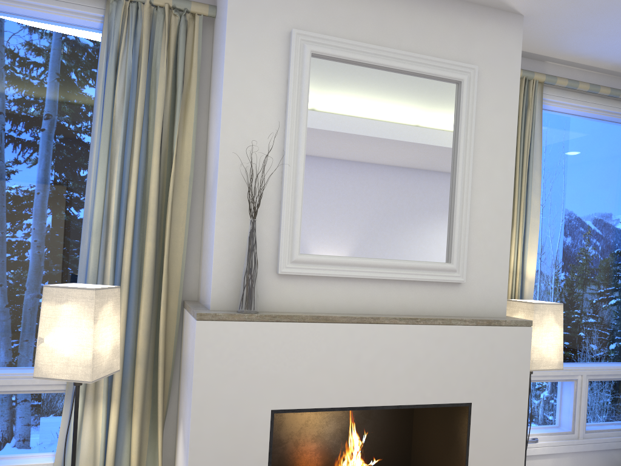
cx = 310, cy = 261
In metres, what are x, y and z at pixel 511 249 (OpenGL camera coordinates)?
(1.05, 0.06, -2.81)

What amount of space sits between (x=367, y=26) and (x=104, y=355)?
1.63 m

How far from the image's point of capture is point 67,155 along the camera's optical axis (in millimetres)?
2260

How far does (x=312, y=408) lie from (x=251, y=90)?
48.4 inches

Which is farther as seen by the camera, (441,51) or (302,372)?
(441,51)

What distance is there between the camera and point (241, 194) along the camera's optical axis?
203 centimetres

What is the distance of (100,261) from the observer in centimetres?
220

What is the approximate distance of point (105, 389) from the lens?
2.16m

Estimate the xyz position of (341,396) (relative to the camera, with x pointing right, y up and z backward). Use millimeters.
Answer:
(118, -519, -2072)

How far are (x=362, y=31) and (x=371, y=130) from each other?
0.40m

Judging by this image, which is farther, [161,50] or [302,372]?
[161,50]

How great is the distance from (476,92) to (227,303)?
139 cm

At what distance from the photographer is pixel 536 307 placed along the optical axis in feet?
8.23

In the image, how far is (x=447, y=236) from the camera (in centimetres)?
231

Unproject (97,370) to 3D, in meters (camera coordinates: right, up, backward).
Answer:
(-0.73, -0.37, -1.84)

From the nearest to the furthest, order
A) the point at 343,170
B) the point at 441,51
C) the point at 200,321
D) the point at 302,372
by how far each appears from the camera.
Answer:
1. the point at 200,321
2. the point at 302,372
3. the point at 343,170
4. the point at 441,51

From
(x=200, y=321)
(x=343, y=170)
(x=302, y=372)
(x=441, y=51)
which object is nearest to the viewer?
(x=200, y=321)

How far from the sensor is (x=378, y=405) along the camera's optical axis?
212 cm

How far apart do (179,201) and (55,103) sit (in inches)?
25.7

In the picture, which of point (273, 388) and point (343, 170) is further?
point (343, 170)

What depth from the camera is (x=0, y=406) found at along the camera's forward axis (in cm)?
215

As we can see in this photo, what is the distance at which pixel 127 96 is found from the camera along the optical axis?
2185mm

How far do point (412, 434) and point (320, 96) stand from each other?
169cm
